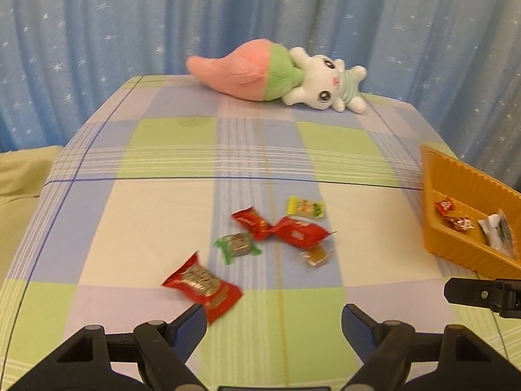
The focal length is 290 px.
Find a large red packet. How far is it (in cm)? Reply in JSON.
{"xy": [201, 288], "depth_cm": 25.7}
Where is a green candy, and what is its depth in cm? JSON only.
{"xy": [237, 245], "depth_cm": 31.2}
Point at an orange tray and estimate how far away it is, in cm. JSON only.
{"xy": [461, 249], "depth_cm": 32.0}
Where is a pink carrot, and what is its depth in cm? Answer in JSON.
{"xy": [282, 76], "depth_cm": 50.0}
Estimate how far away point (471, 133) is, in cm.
81.8
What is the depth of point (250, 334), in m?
0.266
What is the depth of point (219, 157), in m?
0.427
